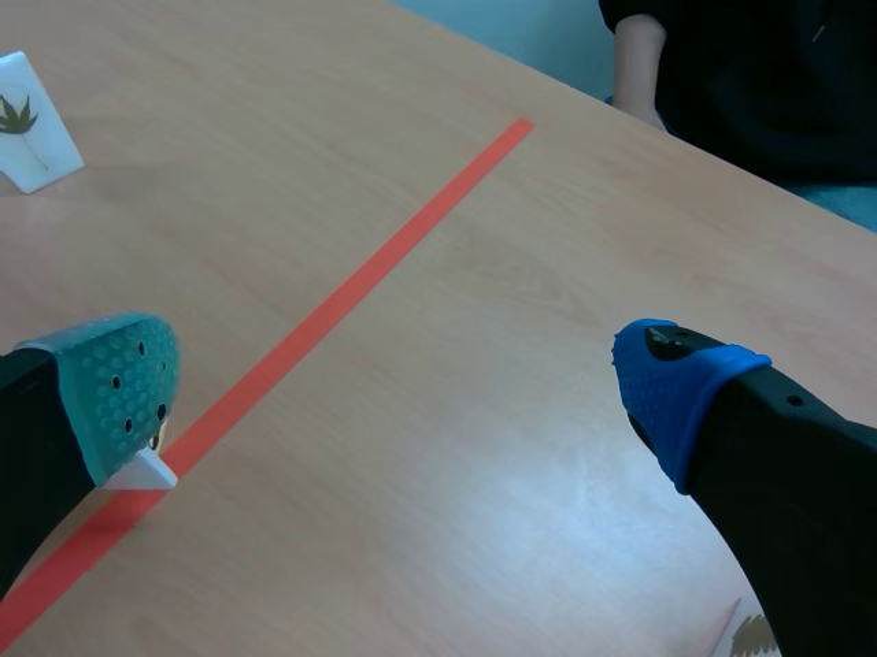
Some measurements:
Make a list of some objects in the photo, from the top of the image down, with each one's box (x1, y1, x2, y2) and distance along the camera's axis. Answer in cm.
- white block: [0, 52, 84, 193]; 40.2 cm
- red tape strip: [0, 119, 533, 653]; 29.7 cm
- white block: [101, 448, 177, 490]; 28.3 cm

